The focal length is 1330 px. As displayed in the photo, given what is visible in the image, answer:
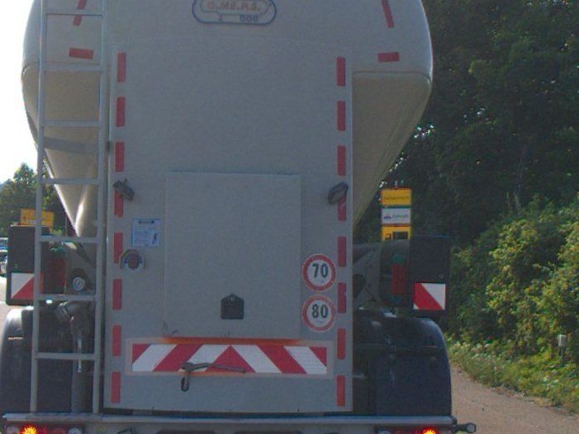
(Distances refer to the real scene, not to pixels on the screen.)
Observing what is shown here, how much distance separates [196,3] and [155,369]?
1942 mm

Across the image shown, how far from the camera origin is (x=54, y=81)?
24.8ft

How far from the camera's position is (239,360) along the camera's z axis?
7.04 metres

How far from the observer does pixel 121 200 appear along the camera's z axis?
7.20 meters

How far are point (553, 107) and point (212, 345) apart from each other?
2358cm

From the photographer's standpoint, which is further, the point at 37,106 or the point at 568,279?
the point at 568,279

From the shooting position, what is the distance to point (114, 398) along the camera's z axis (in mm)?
6746

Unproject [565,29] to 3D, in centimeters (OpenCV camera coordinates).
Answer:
(541, -352, 2684)

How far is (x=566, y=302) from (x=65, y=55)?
1098 cm

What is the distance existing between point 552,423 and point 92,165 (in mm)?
6237

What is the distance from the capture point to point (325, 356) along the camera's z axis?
717 cm

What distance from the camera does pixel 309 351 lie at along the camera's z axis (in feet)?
23.4

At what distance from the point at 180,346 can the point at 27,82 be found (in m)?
1.88

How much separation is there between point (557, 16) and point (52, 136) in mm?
20745

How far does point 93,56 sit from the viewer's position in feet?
24.4

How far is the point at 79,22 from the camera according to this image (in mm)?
7445

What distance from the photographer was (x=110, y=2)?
7.36 m

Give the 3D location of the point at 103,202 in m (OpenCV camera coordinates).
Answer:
(-1.15, -0.08, 8.20)

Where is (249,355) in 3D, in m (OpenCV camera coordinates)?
(-0.22, 0.70, 7.05)
